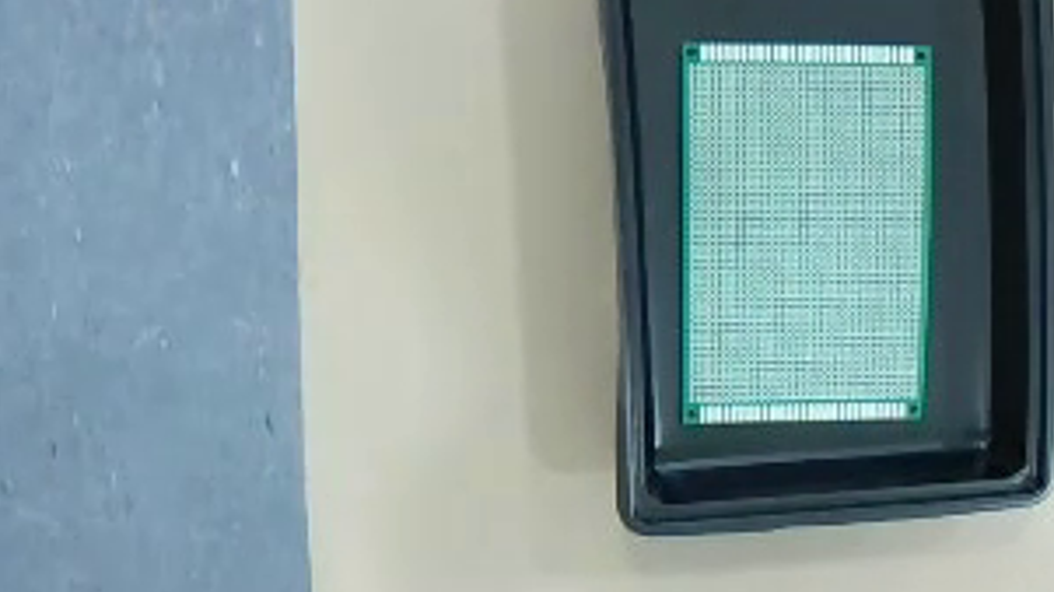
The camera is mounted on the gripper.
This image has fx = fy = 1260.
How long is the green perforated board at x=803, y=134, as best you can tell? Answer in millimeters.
119 millimeters.
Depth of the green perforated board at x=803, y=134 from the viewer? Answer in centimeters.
That's 37.7 centimeters.
